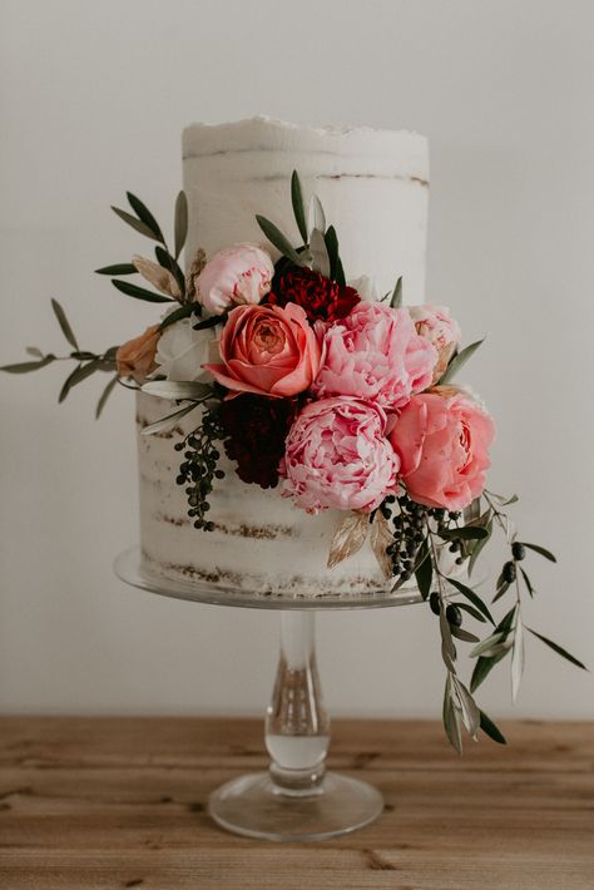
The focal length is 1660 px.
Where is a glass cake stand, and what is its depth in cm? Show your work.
Position in the image: (285, 722)
Edges: (250, 592), (320, 837)
Span in the image = √((320 - 250)² + (837 - 592)²) = 255 px
Actual span ≈ 17.4 cm
Depth = focal length × actual span / span in the image = 1660 × 17.4 / 255 = 113.3 cm
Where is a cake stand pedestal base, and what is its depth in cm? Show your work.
Position in the image: (295, 812)
Edges: (208, 809), (382, 807)
Span in the image = √((382 - 208)² + (809 - 807)²) = 174 px
Actual span ≈ 11.8 cm
Depth = focal length × actual span / span in the image = 1660 × 11.8 / 174 = 112.6 cm
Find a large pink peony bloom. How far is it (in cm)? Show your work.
Position in the image: (375, 356)
Edges: (322, 352), (436, 360)
Span in the image = √((436 - 322)² + (360 - 352)²) = 114 px
Actual span ≈ 6.7 cm
Depth = focal length × actual span / span in the image = 1660 × 6.7 / 114 = 97.6 cm
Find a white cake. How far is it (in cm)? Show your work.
Position in the image: (370, 246)
Edges: (231, 588), (325, 129)
Span in the image = √((325 - 231)² + (588 - 129)²) = 469 px
Actual span ≈ 29.0 cm
Depth = focal length × actual span / span in the image = 1660 × 29.0 / 469 = 102.6 cm
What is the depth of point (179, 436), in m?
1.030
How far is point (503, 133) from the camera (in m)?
1.300
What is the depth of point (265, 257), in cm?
100.1
